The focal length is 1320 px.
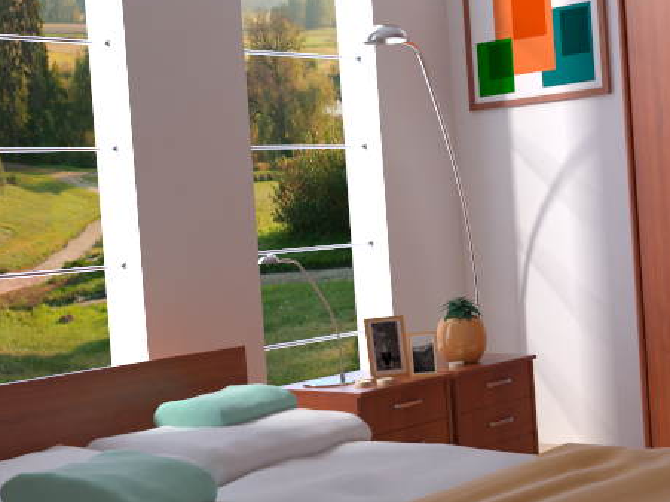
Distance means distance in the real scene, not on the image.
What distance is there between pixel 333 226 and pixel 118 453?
402 cm

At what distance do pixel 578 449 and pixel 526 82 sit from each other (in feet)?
7.58

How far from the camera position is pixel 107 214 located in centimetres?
427

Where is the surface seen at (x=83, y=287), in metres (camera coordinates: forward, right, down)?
(6.35, -1.21, 0.17)

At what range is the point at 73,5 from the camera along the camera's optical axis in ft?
20.8

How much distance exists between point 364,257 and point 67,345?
1.86 metres

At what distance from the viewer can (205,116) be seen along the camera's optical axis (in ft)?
14.4

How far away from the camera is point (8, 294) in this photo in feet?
20.1

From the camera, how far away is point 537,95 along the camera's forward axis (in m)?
5.07

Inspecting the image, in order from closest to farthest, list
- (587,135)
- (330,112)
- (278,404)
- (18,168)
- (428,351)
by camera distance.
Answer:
(278,404)
(428,351)
(587,135)
(18,168)
(330,112)

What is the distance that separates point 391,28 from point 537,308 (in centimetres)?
134

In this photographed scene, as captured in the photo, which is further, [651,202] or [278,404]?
[651,202]

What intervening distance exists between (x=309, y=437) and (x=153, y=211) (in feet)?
3.48

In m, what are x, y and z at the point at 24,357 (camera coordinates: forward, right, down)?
(6.17, -1.45, 0.50)

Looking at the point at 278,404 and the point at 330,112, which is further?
the point at 330,112

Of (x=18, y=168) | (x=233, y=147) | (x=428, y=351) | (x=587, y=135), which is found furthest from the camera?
(x=18, y=168)

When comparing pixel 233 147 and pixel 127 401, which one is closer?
pixel 127 401

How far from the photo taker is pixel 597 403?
4985 mm

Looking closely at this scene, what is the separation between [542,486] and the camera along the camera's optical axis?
9.12 ft

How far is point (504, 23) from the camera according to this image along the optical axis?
5154 mm

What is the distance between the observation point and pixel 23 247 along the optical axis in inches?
243

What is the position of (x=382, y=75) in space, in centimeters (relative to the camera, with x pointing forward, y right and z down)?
(505, 18, -67)

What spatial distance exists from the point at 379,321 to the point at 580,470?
130 centimetres
